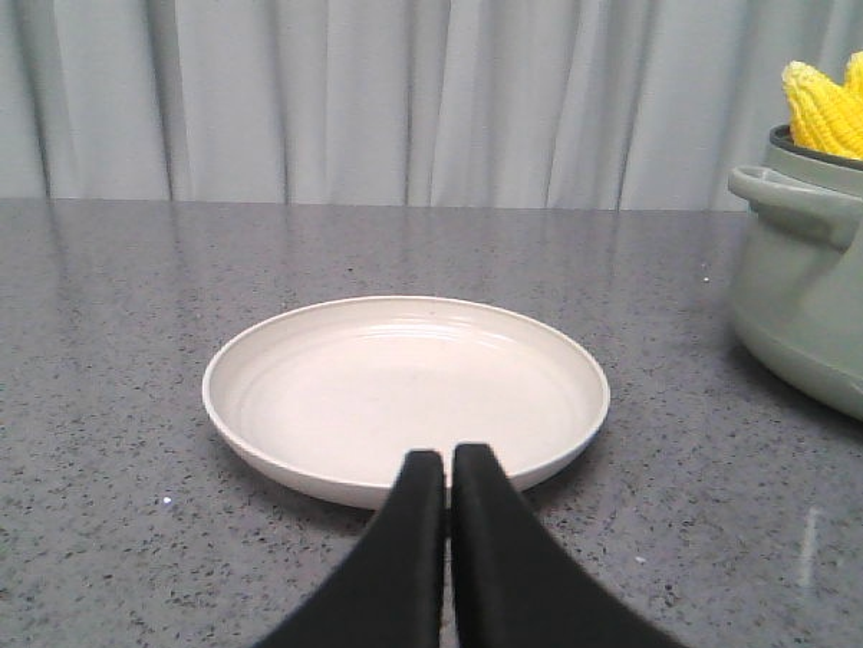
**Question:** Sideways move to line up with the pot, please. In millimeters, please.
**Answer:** The horizontal offset in the image from the tool tip to the pot is 193mm right.

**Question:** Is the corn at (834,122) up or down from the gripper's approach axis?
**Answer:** For pointing at the corn at (834,122), the required vertical shift in the gripper frame is up.

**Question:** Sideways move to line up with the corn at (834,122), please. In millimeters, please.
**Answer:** The horizontal offset in the image from the tool tip to the corn at (834,122) is 214mm right.

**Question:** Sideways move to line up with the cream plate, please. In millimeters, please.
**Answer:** The horizontal offset in the image from the tool tip to the cream plate is 57mm left.

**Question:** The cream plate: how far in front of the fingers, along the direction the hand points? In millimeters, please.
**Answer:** Moving straight along its axis, the tool tip reaches the level of the cream plate after 239mm.

